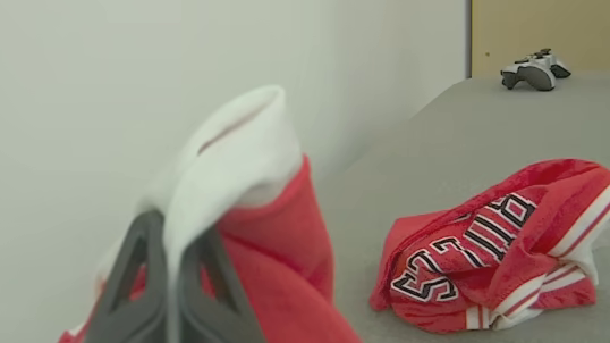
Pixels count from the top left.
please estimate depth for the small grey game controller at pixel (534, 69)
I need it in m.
1.242 meters

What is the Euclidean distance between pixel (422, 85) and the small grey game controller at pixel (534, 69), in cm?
64.1 centimeters

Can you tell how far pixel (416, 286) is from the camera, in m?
0.561 meters

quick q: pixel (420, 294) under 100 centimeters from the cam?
yep

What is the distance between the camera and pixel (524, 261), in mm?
515 millimeters

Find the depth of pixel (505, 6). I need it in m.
2.182 meters

